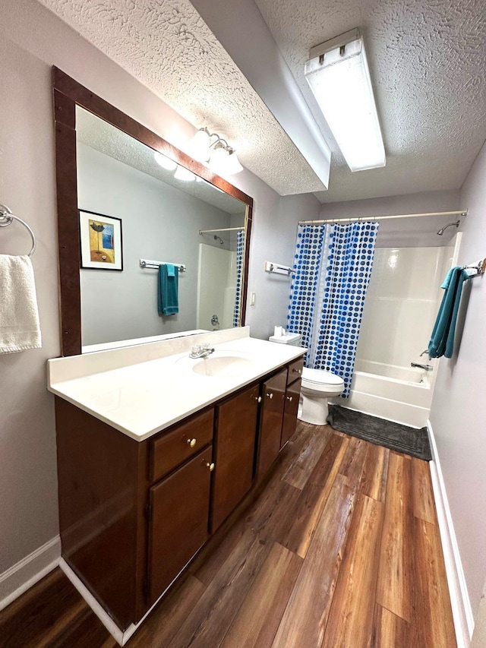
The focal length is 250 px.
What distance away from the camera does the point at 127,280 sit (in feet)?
4.25

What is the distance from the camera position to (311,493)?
1.61 m

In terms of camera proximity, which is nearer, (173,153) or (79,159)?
(79,159)

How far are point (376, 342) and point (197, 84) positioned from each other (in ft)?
10.2

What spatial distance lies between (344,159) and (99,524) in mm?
2763

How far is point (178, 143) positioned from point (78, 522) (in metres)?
1.85

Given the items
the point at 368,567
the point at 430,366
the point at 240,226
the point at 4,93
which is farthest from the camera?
the point at 430,366

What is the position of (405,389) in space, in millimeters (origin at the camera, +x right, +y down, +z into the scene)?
(1614, 650, 2482)

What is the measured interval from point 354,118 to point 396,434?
2.52 m

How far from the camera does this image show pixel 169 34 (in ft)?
2.89

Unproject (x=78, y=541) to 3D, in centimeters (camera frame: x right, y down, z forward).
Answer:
(-67, 89, 102)

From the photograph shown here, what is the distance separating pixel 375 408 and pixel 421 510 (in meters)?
1.14

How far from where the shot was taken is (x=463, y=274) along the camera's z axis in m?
1.59

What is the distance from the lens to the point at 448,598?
42.7 inches

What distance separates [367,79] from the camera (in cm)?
124

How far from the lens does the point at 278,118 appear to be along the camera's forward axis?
1.27 metres

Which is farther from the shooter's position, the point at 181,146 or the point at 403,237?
the point at 403,237

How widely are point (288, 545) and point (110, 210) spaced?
6.14ft

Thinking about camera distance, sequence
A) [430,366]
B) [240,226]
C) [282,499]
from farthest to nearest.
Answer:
[430,366] → [240,226] → [282,499]

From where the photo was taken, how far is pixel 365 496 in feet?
5.30

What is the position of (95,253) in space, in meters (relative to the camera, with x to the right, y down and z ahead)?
(-0.67, -0.32, 1.13)

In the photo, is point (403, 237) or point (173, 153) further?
point (403, 237)

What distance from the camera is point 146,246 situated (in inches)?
53.7
